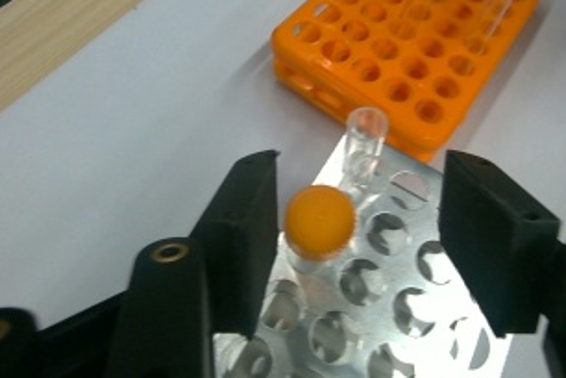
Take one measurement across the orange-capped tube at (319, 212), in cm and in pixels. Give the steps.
True size ≈ 2.1 cm
Opposite edges: (319, 186), (319, 260)
Apparent size = 260 - 186 = 74 px
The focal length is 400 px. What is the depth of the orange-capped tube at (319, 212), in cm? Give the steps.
Depth = focal length · true size / apparent size = 400 · 2.1 / 74 = 11.4 cm
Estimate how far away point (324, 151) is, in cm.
27.0
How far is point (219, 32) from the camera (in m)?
0.305
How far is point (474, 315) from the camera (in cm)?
16.0
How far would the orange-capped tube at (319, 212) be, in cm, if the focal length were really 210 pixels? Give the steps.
Depth = focal length · true size / apparent size = 210 · 2.1 / 74 = 6.0 cm
